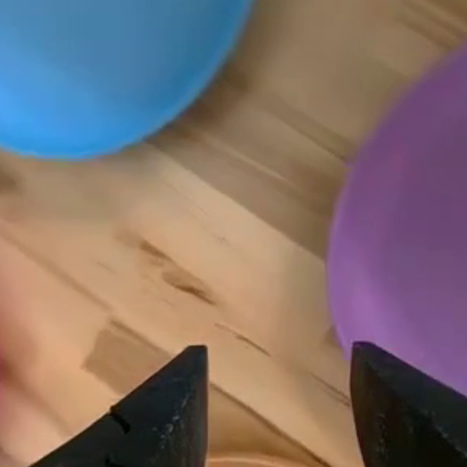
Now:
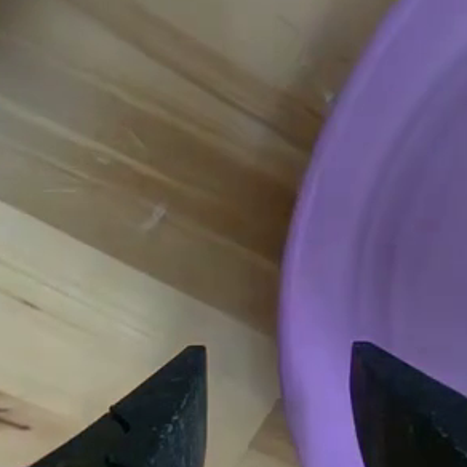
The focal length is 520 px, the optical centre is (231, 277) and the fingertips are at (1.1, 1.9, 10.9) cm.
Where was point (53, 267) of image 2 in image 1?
[237, 224]
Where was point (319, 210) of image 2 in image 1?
[356, 190]
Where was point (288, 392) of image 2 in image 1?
[335, 319]
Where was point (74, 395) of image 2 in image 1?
[234, 289]
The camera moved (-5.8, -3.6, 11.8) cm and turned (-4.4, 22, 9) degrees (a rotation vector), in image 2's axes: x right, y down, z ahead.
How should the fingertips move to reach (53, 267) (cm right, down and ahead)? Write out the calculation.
In image 1: (237, 224)
Lens distortion: small
With the camera's turn undone = (237, 224) rotated by (4.4, -22, -9) degrees = (15, 194)
Parallax in y = 194 − 267 = -73 px
Pixels from centre = 194 − 277 = -83 px
Depth = (focal length × move down − pixels from centre × move ahead) ÷ parallax = (520 × (-3.6) − (-83) × 11.8) ÷ (-73) = (-1872 − (-979.4)) ÷ (-73) = -892.6 ÷ (-73) = 12.2 cm
Right of the camera = (x − centre x) × depth ÷ focal length = (53 − 231) × 12.2 ÷ 520 = -4.2 cm
Down from the camera = (y − centre y) × depth ÷ focal length = (267 − 277) × 12.2 ÷ 520 = -0.2 cm
From the fingertips = (right, down, depth) − fingertips = (-4.2, -0.2, 12.2) − (1.1, 1.9, 10.9) = (-5.3, -2.1, 1.3) cm
Between the fingers? no
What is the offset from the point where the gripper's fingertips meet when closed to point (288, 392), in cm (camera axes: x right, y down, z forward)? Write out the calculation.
In image 1: (335, 319)
Lens distortion: small
With the camera's turn undone = (335, 319) rotated by (4.4, -22, -9) degrees = (136, 278)
Parallax in x = 136 − 288 = -152 px
Pixels from centre = 136 − 231 = -95 px
Depth = (focal length × move right − pixels from centre × move ahead) ÷ parallax = (520 × (-5.8) − (-95) × 11.8) ÷ (-152) = (-3016 − (-1121)) ÷ (-152) = -1895 ÷ (-152) = 12.5 cm
Right of the camera = (x − centre x) × depth ÷ focal length = (288 − 231) × 12.5 ÷ 520 = 1.4 cm
Down from the camera = (y − centre y) × depth ÷ focal length = (392 − 277) × 12.5 ÷ 520 = 2.8 cm
From the fingertips = (right, down, depth) − fingertips = (1.4, 2.8, 12.5) − (1.1, 1.9, 10.9) = (0.3, 0.9, 1.6) cm
Between the fingers? maybe
